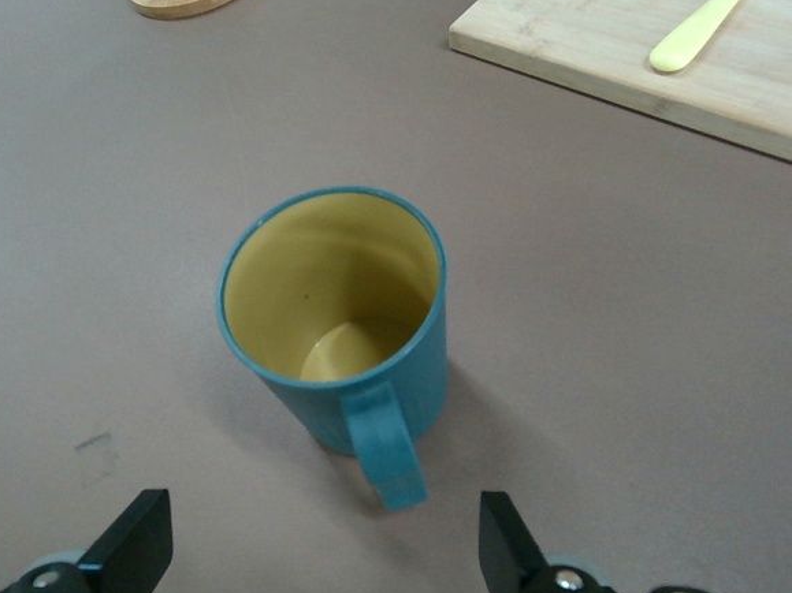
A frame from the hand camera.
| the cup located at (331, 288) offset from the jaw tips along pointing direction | 3.6in |
